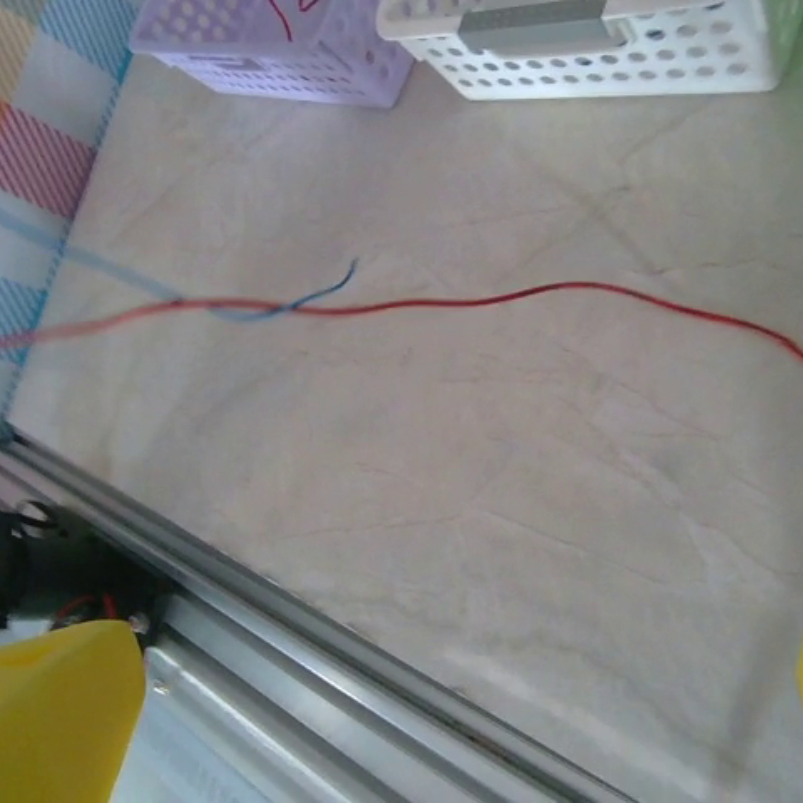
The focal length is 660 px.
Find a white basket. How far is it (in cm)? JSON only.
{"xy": [496, 49], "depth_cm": 34.2}
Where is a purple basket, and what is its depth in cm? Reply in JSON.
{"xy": [318, 51], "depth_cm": 39.9}
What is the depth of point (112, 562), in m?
0.51
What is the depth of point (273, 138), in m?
0.54
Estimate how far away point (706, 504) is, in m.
0.29
